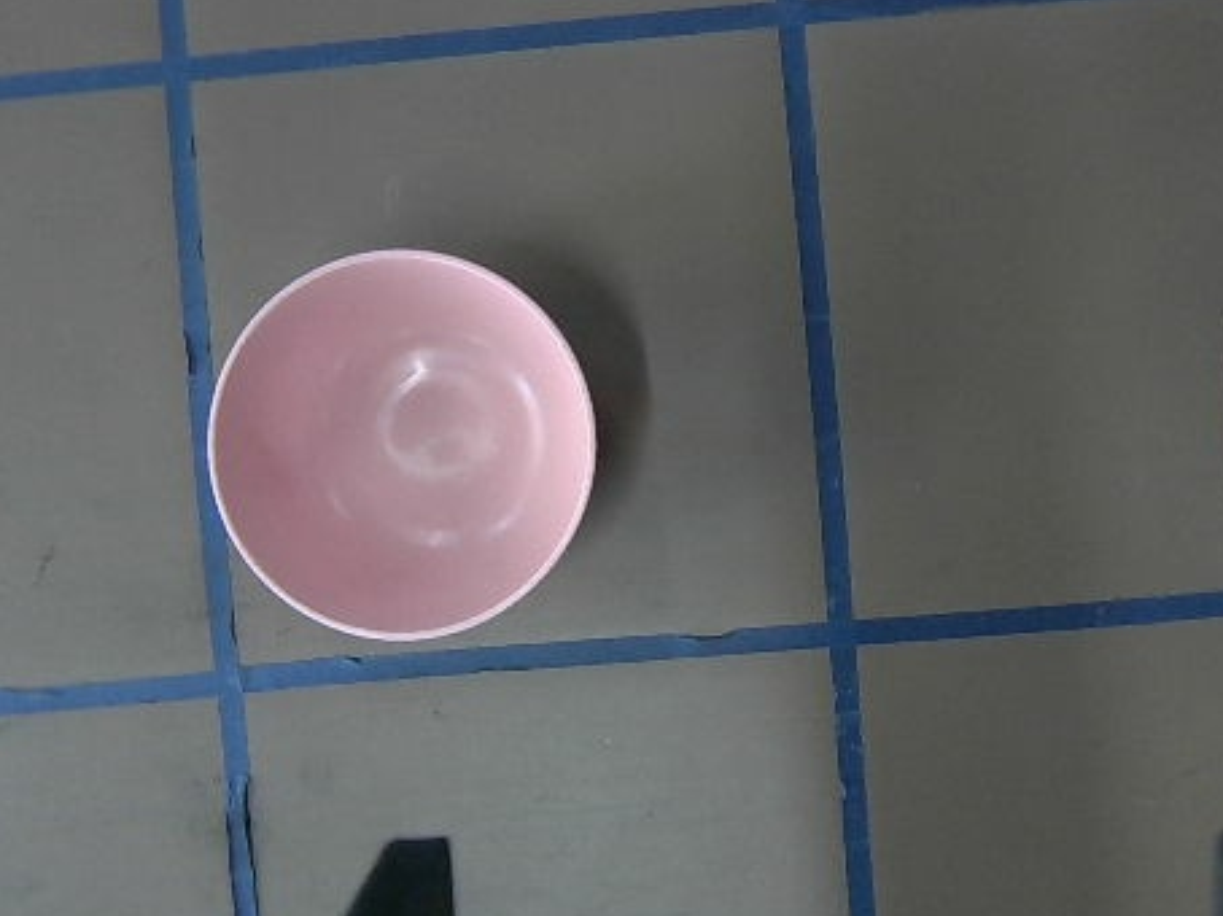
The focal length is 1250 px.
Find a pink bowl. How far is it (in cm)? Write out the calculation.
Location: (402, 432)
Edge pixels: (215, 491), (589, 398)
Apparent size = sqrt((589 - 215)^2 + (491 - 398)^2) = 385 px
Real size ≈ 13.3 cm
Depth = focal length * real size / apparent size = 1250 * 13.3 / 385 = 43.2 cm
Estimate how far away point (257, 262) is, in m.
0.486
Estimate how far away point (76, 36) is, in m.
0.487
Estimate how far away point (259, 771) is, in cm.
48.9
